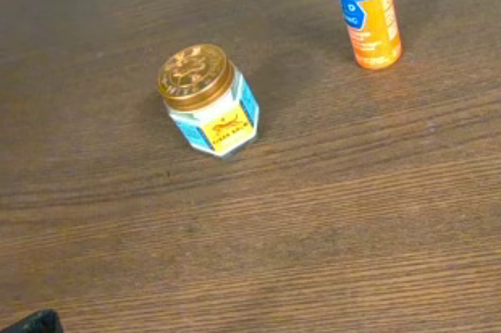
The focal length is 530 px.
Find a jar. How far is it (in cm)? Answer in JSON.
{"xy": [204, 88], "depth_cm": 26.0}
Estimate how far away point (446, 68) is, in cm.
29.3
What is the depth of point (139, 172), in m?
0.304
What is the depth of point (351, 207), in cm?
25.3
